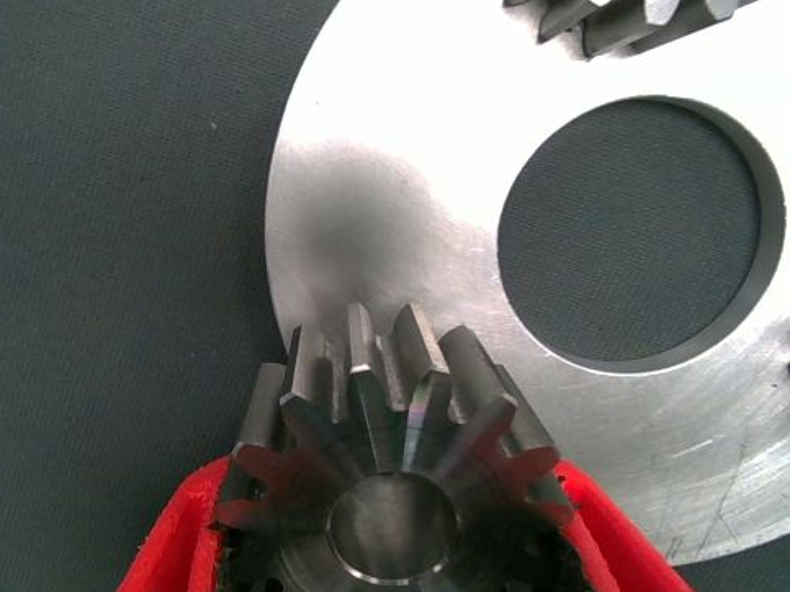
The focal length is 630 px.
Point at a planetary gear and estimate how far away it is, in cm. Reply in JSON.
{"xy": [396, 491], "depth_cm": 7.8}
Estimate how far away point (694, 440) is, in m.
0.12
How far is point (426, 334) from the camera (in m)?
0.09
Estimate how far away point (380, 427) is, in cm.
7.3
